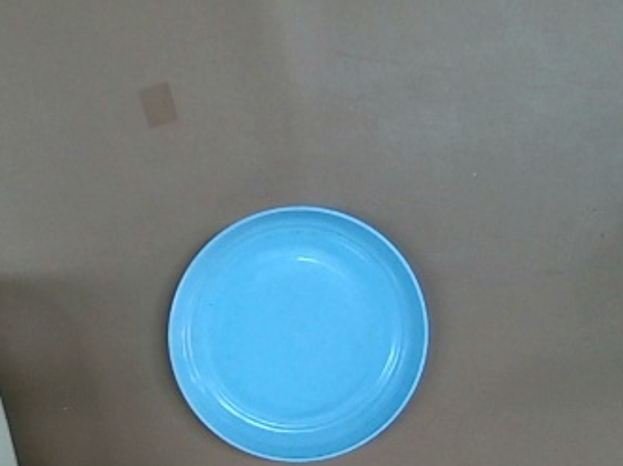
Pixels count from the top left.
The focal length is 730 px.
Can the hand, opened 41 cm, get around the plate at (x=299, y=310)? Write 1 for yes and 0 for no.

1

What's the z-distance of the plate at (x=299, y=310) from the camera? Tell me briefly.

The distance from the camera to the plate at (x=299, y=310) is 57.0 cm.

